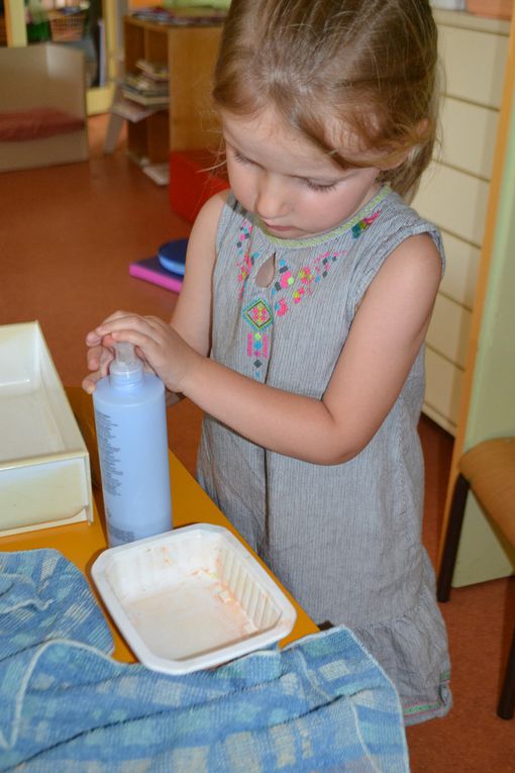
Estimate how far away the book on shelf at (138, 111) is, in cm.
470.7
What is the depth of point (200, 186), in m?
3.900
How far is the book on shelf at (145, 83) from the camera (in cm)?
451.2
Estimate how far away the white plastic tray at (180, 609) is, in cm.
77.1
